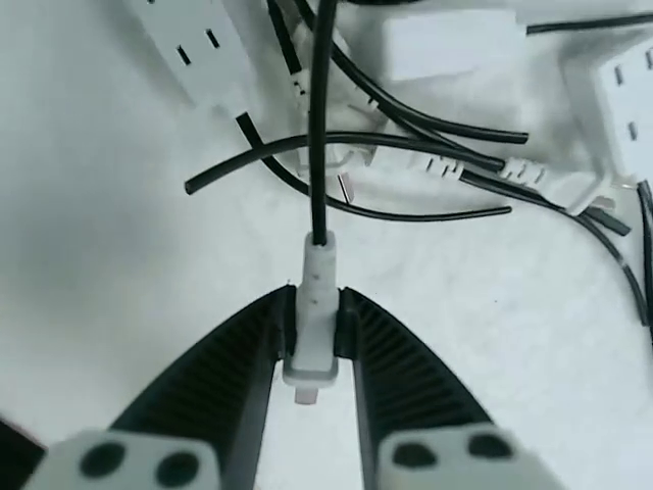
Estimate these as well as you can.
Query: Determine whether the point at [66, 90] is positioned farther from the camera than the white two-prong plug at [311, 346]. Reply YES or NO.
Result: YES
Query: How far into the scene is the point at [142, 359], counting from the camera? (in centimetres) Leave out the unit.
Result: 21.5
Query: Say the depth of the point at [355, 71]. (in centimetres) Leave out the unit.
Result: 15.8
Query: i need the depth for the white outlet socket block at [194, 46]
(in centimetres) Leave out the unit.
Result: 16.1
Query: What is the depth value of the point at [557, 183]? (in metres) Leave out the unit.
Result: 0.179
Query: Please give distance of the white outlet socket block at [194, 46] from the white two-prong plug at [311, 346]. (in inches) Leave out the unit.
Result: 4.4
